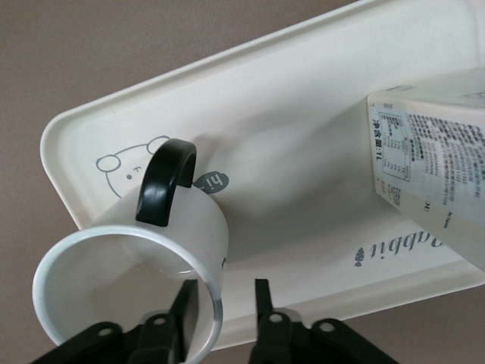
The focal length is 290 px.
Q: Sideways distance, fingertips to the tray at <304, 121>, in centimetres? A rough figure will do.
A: 5 centimetres to the right.
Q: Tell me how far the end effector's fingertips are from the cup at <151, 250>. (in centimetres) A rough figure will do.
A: About 9 centimetres.
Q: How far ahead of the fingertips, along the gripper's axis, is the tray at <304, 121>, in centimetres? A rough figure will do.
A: About 5 centimetres.
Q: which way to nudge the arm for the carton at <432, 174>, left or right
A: Right.
